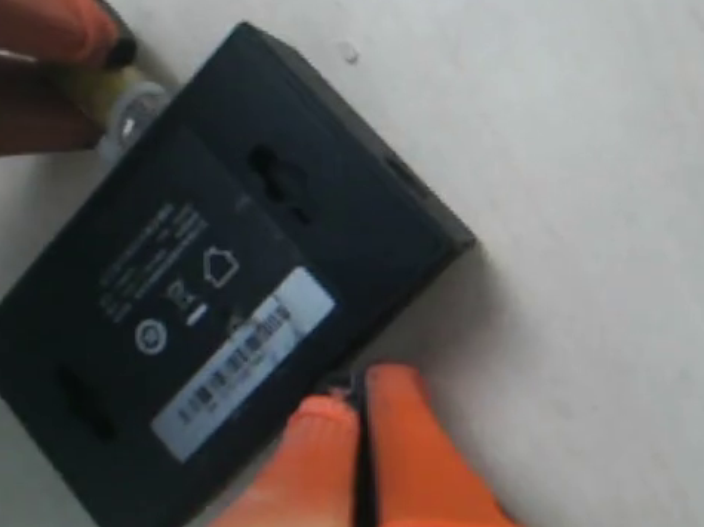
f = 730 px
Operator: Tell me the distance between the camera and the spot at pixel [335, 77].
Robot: 0.135 meters
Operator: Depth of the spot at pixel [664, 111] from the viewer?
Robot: 0.116 meters
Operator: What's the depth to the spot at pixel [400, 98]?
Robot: 0.131 meters
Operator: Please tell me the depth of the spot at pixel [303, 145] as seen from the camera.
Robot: 0.112 meters
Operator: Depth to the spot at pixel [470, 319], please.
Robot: 0.129 meters
